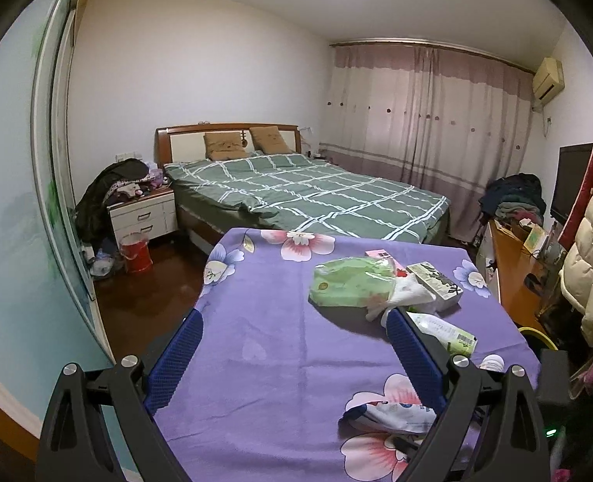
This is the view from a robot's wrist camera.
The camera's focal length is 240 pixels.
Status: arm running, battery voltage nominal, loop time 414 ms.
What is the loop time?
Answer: 414 ms
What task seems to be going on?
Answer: Sorting or tidying items on a table
what depth is the green tissue pack at (352, 283) at
Use a full sentence.
Answer: The camera is separated from the green tissue pack at (352, 283) by 1.2 feet.
The red bucket at (137, 255) — depth? Use a full sentence.
Answer: As far as I can tell, the red bucket at (137, 255) is 4.8 feet from the camera.
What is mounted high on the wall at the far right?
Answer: It is an air conditioner.
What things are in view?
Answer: Bed, pillows, curtains, nightstand, red bin, table with packets, desk, air conditioner, gripper arms
